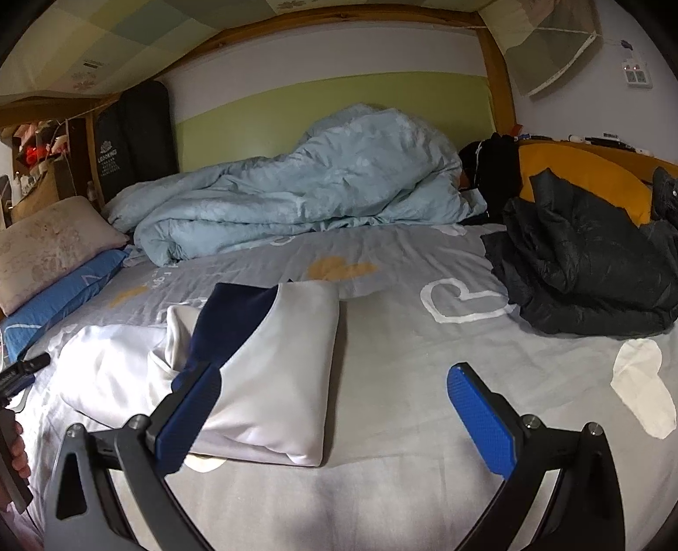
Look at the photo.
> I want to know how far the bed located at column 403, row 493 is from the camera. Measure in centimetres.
13.2 centimetres
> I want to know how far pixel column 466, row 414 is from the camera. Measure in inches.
3.4 inches
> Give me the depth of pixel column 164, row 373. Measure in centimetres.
18.2 centimetres
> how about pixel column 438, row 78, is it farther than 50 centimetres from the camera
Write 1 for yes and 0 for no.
1
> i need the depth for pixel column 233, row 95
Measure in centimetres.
87.0 centimetres
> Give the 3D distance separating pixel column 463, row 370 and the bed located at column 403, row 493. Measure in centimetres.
11.3 centimetres
